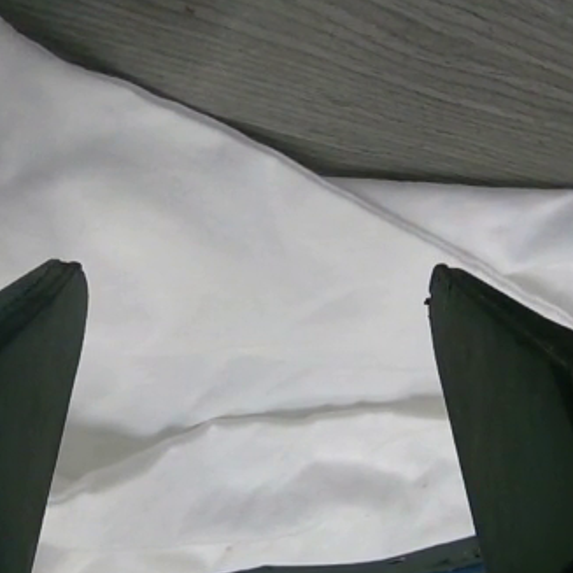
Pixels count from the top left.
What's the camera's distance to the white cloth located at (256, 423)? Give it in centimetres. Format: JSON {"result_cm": 27.9}
